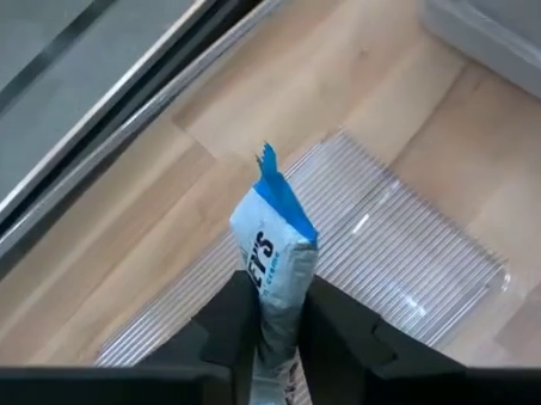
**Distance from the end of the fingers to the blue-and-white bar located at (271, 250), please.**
2.5 centimeters

